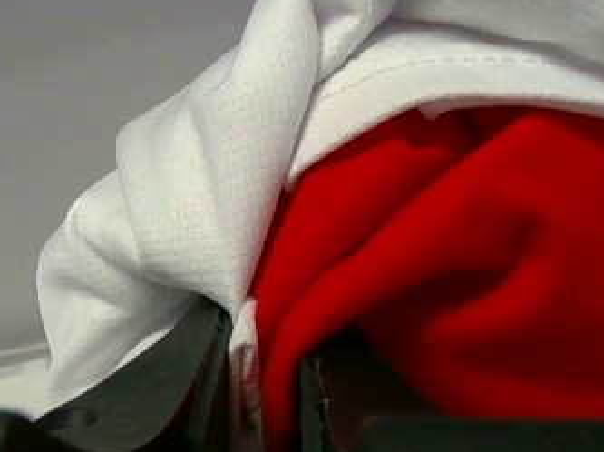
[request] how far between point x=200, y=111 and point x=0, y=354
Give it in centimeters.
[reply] 69.7 centimeters
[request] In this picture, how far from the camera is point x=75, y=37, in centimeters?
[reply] 43.5 centimeters
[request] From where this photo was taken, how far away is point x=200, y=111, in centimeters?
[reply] 11.0 centimeters
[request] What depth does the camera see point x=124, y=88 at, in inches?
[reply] 18.6 inches
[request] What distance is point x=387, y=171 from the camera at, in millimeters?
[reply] 108 millimeters
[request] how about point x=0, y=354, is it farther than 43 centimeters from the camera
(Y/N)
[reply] Y
